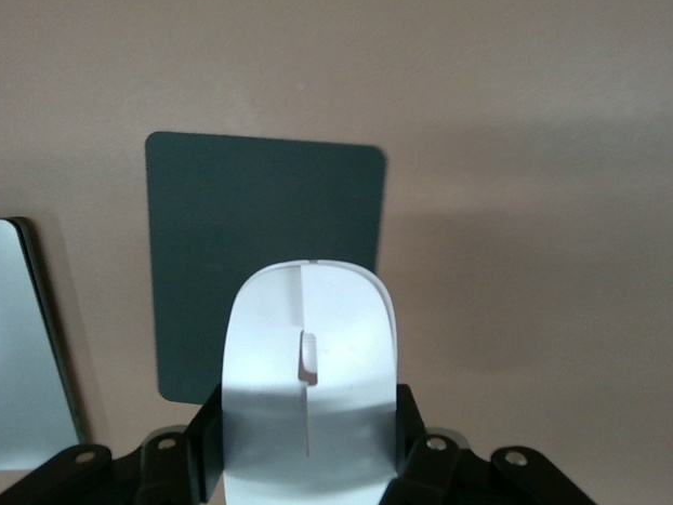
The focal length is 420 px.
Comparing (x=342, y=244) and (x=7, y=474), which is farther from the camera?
(x=7, y=474)

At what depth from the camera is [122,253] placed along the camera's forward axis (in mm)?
306

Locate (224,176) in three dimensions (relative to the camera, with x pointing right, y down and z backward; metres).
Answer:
(-0.076, -0.051, -0.286)

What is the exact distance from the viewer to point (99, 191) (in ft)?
0.97

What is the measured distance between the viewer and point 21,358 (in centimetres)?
32.4

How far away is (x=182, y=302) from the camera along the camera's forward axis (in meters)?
0.31

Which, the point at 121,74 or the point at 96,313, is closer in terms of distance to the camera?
the point at 121,74

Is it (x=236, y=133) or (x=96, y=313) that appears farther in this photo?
(x=96, y=313)

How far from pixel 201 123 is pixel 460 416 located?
0.29 m

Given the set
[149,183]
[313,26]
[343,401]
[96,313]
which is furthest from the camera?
[96,313]

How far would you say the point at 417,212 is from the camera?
0.28 m

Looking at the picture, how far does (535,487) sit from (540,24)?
0.849 ft

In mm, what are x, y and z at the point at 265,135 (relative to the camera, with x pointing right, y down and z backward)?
(-47, -77, -278)

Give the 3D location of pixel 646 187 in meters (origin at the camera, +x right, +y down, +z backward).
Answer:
(0.201, -0.042, -0.269)

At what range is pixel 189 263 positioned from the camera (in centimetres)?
30.4

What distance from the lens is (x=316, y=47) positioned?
263 mm

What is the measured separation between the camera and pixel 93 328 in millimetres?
324

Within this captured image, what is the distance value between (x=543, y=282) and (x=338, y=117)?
0.593ft

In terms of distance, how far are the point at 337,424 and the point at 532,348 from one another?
0.22 metres

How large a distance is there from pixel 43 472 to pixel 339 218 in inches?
8.47

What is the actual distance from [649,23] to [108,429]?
48.2cm

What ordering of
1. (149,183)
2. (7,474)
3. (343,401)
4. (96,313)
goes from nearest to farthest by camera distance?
(343,401) → (149,183) → (96,313) → (7,474)

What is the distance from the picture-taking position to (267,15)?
0.26 metres
